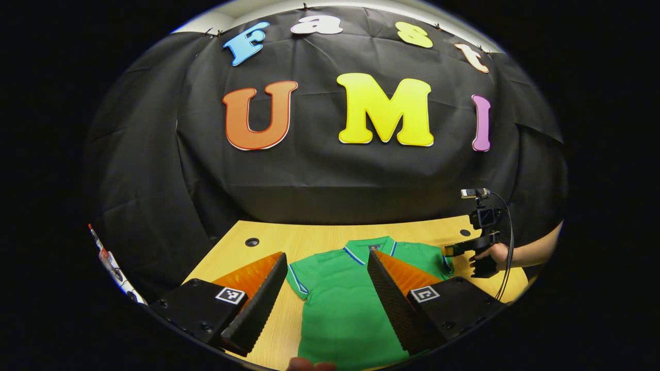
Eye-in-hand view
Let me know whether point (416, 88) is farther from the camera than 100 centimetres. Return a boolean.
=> false
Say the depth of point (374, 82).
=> about 42.7 centimetres
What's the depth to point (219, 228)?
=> about 65.4 centimetres
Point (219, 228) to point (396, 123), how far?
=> about 89.5 centimetres
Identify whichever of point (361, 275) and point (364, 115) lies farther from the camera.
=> point (364, 115)
